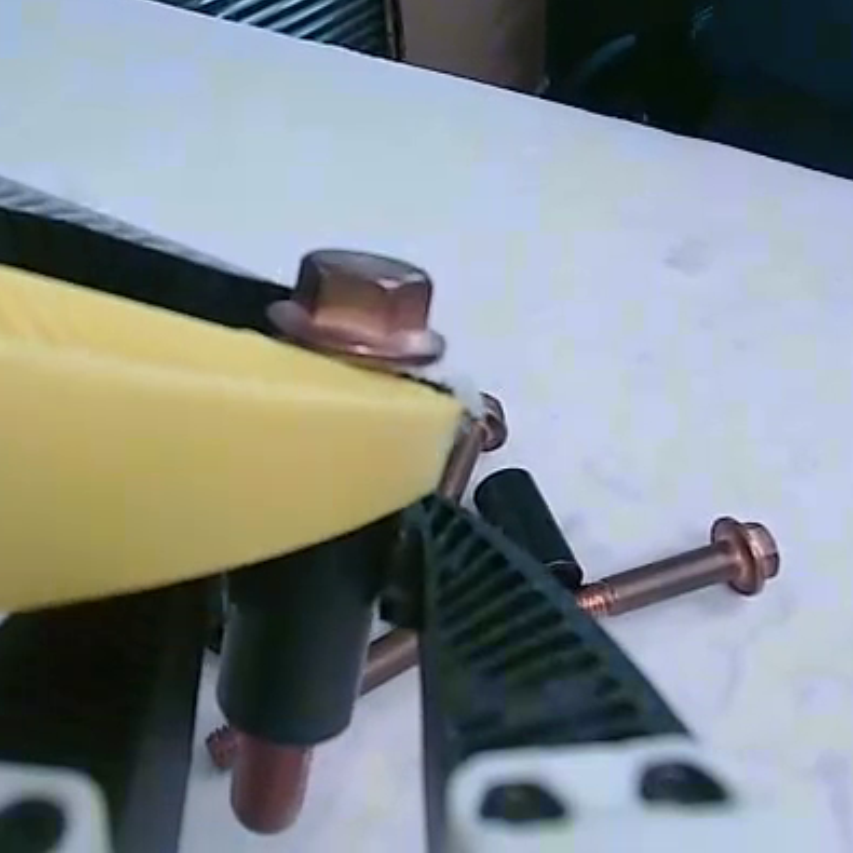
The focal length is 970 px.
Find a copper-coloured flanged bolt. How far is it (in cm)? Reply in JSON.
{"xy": [737, 560], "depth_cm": 25.1}
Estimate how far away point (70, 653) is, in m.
0.093
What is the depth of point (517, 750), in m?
0.079
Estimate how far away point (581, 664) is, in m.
0.092
